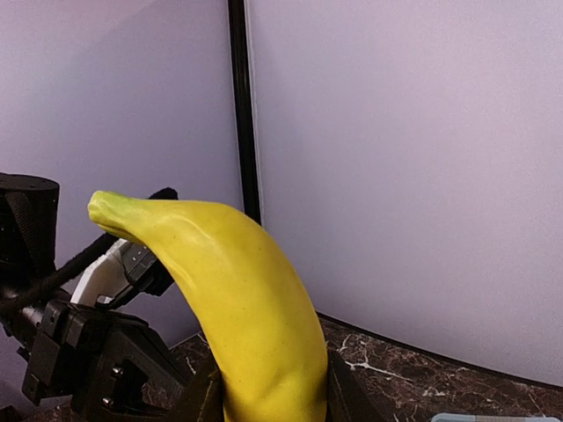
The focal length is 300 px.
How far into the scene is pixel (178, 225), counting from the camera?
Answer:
7.8 centimetres
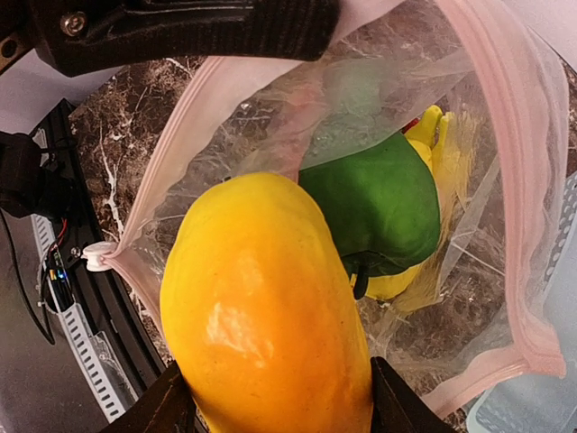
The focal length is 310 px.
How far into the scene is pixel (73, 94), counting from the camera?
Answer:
44.4 centimetres
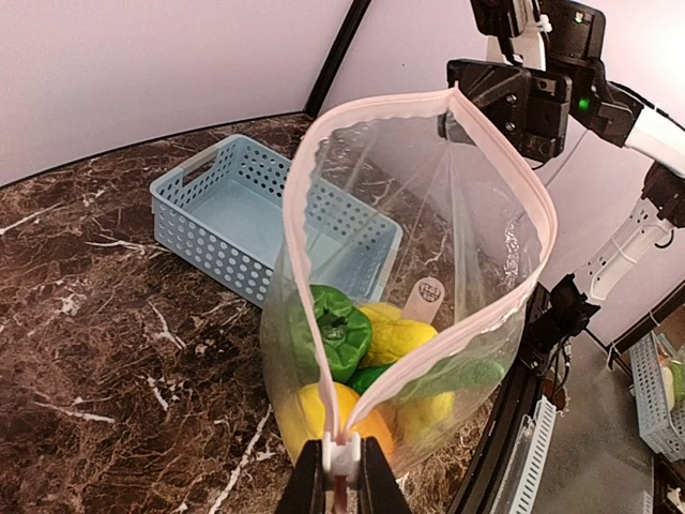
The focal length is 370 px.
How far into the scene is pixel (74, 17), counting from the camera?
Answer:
33.0 centimetres
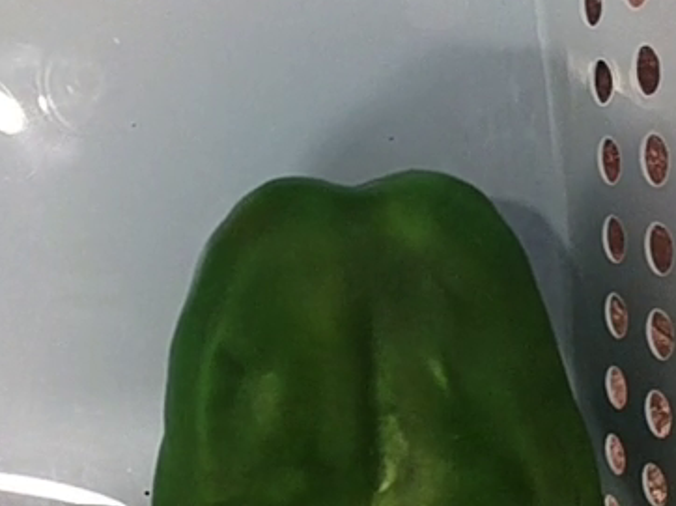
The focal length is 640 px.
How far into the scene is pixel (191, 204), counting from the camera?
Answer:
12.9 centimetres
